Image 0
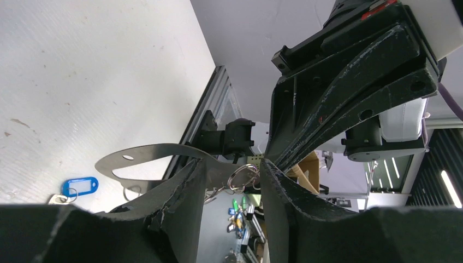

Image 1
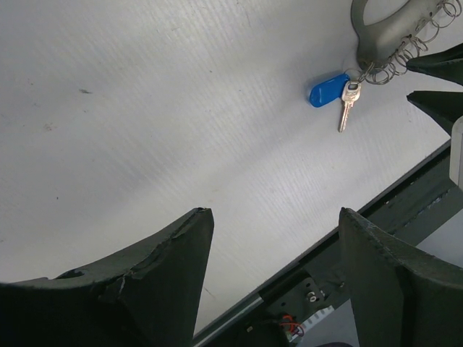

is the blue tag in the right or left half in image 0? left
